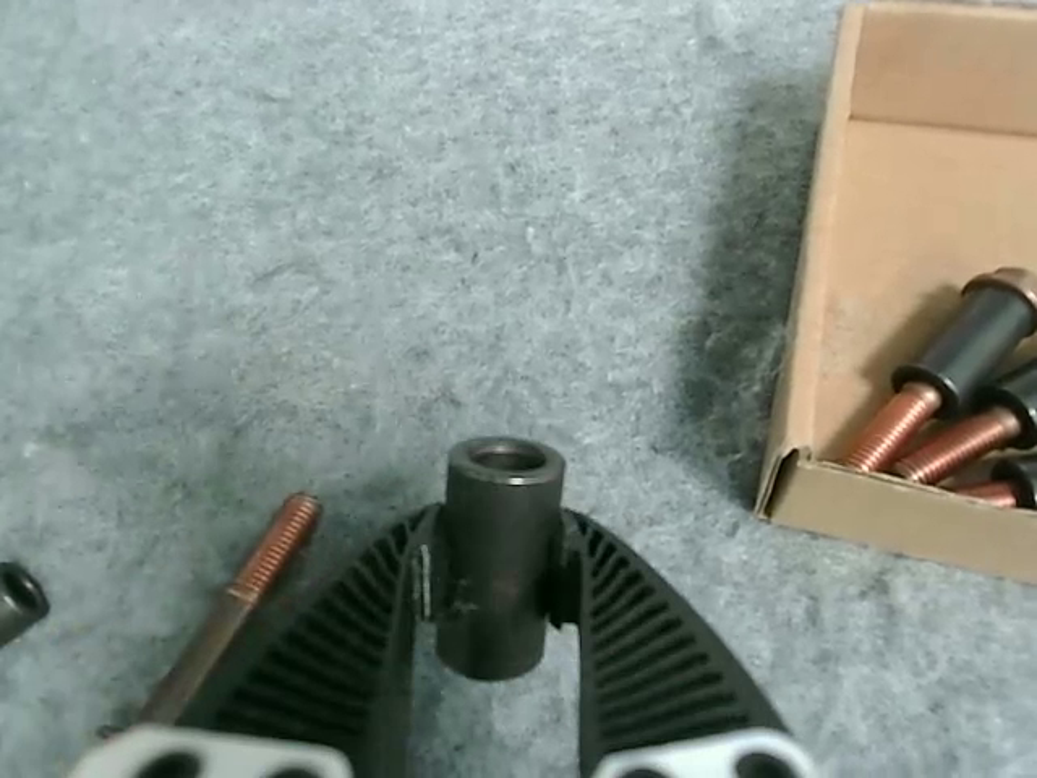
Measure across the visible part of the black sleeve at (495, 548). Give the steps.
Actual size: about 4.1 cm
Opposite edges: (482, 679), (507, 440)
Size in the image = sqrt((507 - 482)^2 + (679 - 440)^2) = 240 px
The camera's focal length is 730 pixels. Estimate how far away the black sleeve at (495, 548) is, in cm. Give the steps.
Depth = focal length * actual size / size in the image = 730 * 4.1 / 240 = 12.5 cm
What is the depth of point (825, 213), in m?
0.169
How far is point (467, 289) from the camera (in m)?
0.217
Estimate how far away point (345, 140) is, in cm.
25.8
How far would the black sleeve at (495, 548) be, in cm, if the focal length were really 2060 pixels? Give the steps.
Depth = focal length * actual size / size in the image = 2060 * 4.1 / 240 = 35.2 cm
